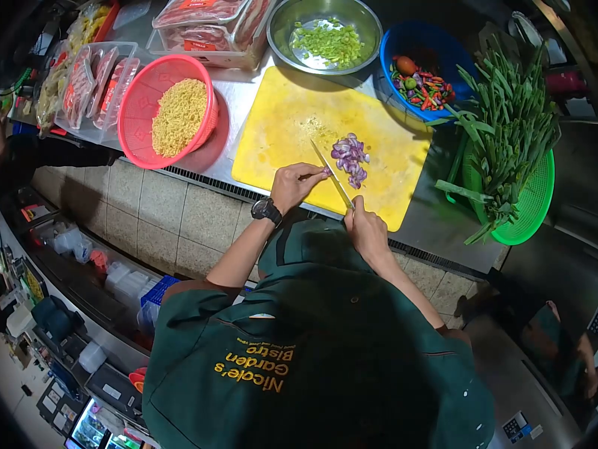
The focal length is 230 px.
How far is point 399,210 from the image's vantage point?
0.545m

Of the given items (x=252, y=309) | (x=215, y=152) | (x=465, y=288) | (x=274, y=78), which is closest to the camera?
(x=252, y=309)

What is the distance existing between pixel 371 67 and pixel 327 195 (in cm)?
35.1

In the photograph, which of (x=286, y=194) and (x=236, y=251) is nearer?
(x=236, y=251)

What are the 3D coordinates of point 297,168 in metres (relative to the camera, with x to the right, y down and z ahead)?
(-0.003, -0.115, 0.463)

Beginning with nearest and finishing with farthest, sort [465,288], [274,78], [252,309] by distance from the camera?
[252,309], [274,78], [465,288]

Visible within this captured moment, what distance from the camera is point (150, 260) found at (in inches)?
58.90

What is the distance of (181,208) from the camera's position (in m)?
1.390

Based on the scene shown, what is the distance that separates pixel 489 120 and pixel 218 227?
4.740ft

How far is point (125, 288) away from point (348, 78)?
158.2 centimetres

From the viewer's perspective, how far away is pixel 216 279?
1.223 ft

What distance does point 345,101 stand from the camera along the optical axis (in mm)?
478

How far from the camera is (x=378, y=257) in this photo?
433 mm

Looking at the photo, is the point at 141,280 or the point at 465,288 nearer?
the point at 141,280

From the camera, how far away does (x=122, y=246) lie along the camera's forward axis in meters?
1.468

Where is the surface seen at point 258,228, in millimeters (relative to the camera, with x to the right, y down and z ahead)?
(-80, 9, 448)

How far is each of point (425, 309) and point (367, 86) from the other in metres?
0.518

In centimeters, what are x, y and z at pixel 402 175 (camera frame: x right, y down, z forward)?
(25.5, -12.1, 51.9)

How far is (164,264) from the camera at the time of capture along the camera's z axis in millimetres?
1484

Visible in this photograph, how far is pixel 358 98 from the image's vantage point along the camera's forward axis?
47.2 cm

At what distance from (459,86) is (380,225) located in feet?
1.491

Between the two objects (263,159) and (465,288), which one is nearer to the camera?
(263,159)

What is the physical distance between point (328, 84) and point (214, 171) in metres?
0.347
